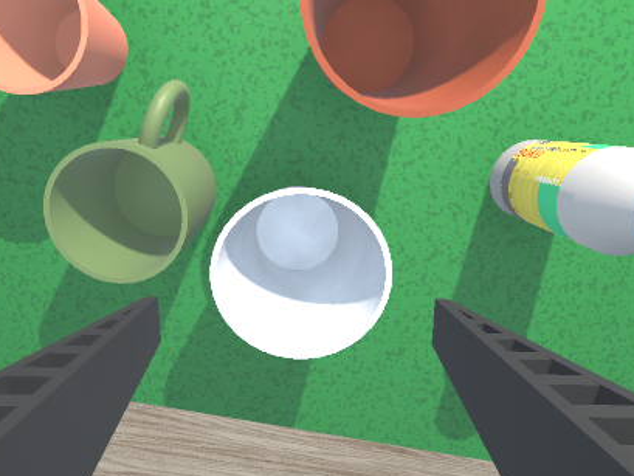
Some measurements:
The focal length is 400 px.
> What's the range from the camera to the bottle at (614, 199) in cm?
19.5 centimeters
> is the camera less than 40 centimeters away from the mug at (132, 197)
yes
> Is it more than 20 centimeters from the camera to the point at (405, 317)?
yes
